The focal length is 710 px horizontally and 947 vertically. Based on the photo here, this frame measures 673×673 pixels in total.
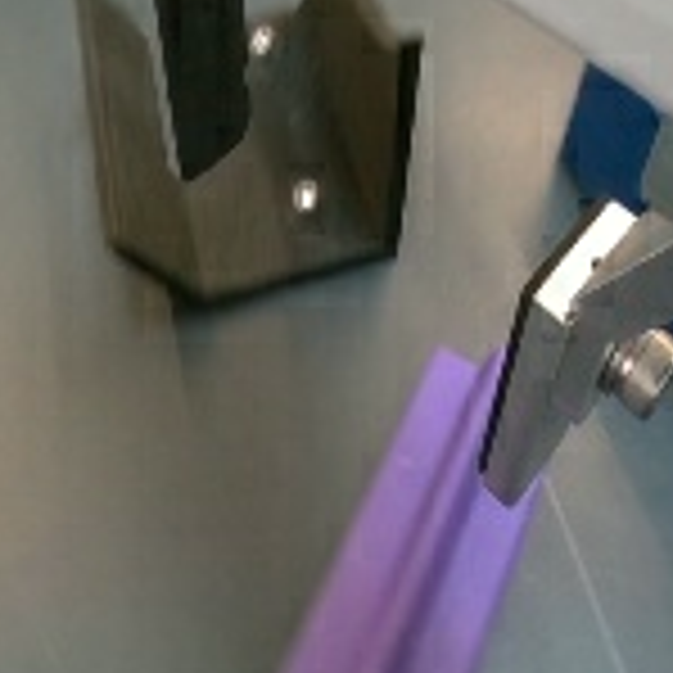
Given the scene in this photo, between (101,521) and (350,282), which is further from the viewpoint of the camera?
(350,282)

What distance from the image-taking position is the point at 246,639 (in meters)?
0.210

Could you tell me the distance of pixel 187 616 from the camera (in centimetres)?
21.2

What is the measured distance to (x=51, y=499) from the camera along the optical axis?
0.229 metres

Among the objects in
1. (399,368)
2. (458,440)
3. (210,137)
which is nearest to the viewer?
(210,137)

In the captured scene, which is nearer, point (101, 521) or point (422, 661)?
point (422, 661)

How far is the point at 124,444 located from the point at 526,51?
0.762 feet

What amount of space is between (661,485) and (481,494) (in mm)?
78

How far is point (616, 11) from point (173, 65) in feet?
0.351

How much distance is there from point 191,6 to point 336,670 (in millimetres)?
124

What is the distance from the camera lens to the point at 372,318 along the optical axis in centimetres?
26.8

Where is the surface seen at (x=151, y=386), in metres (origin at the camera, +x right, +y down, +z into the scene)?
(-0.067, 0.014, 0.251)

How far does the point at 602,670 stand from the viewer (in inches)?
8.24

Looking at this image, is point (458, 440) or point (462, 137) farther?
point (462, 137)

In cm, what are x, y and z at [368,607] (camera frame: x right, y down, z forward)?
(0.8, 5.5, 18.6)

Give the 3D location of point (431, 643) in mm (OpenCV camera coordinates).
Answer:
(25, 61, 182)

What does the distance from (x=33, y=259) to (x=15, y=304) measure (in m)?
0.017

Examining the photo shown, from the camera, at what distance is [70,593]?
0.214m

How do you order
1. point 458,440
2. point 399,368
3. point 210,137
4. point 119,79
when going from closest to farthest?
point 210,137, point 458,440, point 399,368, point 119,79

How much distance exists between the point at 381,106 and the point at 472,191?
65 millimetres

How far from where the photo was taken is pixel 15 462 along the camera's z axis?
23.4 cm

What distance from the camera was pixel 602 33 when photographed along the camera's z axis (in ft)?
0.234

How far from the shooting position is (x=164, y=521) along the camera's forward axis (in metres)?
0.227
